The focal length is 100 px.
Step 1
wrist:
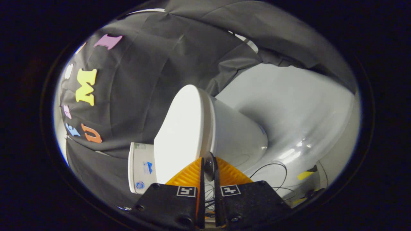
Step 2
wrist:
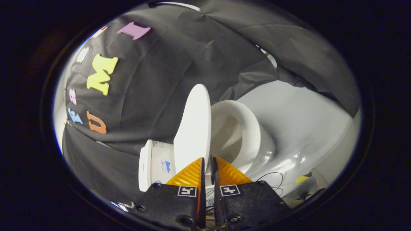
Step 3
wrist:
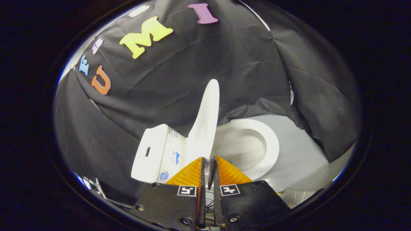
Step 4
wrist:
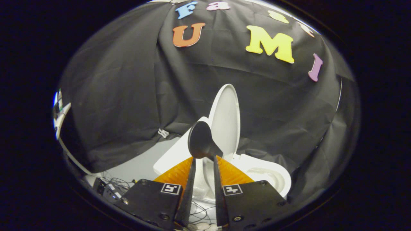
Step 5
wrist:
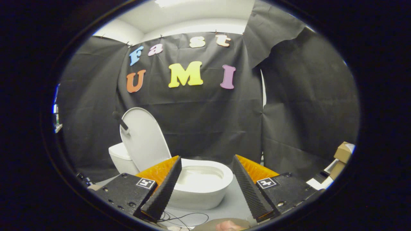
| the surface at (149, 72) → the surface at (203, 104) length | 83.8 cm |
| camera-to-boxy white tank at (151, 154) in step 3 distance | 39.1 cm |
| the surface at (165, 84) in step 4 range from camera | 104.8 cm |
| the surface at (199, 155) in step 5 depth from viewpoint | 117.5 cm |
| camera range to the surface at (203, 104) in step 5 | 109.5 cm |
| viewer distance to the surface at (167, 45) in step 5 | 94.1 cm |
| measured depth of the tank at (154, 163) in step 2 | 40.8 cm |
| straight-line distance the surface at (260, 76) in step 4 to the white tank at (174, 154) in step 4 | 81.9 cm |
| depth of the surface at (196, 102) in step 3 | 98.7 cm |
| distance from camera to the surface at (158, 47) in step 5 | 91.7 cm |
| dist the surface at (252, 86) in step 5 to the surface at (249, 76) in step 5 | 12.9 cm |
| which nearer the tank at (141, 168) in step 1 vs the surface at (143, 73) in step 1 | the tank at (141, 168) in step 1 |
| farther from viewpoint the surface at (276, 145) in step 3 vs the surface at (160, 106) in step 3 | the surface at (160, 106) in step 3 |
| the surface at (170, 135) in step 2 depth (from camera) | 121.0 cm |
